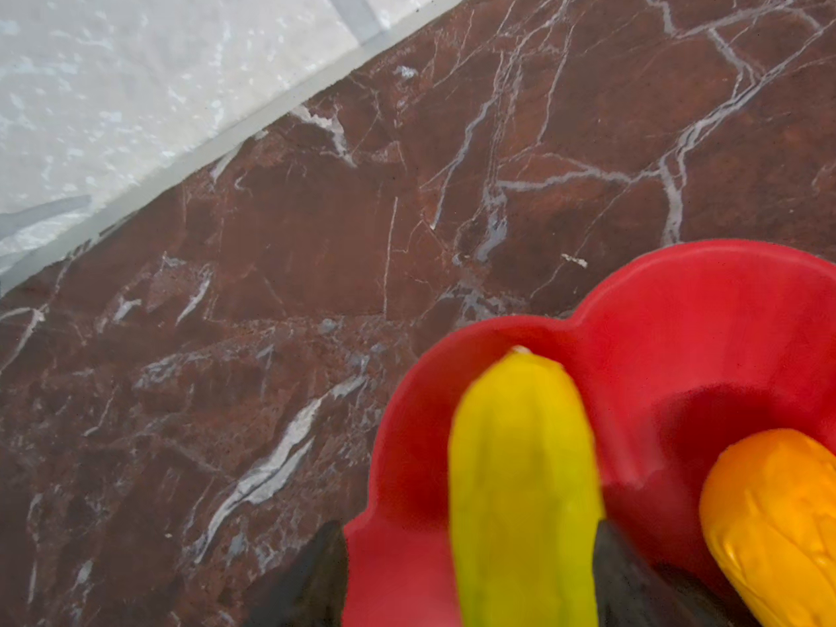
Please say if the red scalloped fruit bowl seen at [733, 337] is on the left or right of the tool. right
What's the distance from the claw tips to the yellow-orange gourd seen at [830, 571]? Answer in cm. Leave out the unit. 9.1
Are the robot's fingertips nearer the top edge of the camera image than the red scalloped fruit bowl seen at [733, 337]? no
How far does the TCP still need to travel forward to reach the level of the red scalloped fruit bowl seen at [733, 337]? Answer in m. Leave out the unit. 0.054
